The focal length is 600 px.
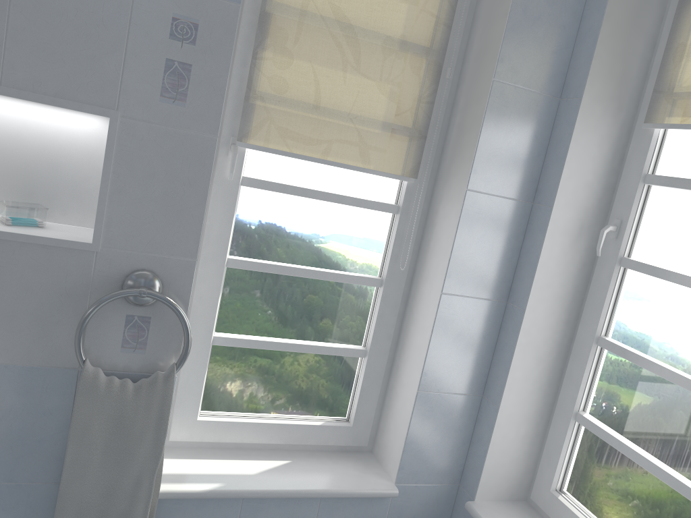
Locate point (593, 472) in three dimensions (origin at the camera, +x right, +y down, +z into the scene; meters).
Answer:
(0.75, 0.65, 1.81)

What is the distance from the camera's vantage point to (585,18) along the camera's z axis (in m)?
1.81

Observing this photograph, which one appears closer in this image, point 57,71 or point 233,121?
point 57,71

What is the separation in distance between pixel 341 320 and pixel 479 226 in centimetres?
55

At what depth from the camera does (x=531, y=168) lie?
6.21 ft

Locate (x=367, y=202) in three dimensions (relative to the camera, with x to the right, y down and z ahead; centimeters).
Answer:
(7, -19, 195)

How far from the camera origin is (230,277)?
186cm

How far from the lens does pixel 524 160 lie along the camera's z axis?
188cm

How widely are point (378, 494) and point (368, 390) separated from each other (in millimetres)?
342

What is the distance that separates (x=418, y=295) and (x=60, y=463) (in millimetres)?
1173

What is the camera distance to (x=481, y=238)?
6.20ft

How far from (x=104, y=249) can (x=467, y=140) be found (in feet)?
3.62

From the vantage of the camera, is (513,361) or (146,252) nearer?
(146,252)

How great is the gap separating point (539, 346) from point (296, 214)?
89 cm

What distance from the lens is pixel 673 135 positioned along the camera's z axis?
1.71 meters

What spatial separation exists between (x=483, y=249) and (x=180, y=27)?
1.09 meters

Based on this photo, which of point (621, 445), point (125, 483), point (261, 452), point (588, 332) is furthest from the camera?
point (261, 452)

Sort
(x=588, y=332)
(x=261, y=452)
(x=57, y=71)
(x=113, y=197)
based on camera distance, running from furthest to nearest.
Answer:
(x=261, y=452) → (x=588, y=332) → (x=113, y=197) → (x=57, y=71)

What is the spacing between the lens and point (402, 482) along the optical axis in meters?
2.00

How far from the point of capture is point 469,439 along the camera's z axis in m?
2.05

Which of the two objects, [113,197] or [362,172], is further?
[362,172]

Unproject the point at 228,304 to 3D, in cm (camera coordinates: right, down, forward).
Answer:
(-37, 14, 188)

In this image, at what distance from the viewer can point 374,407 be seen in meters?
2.12
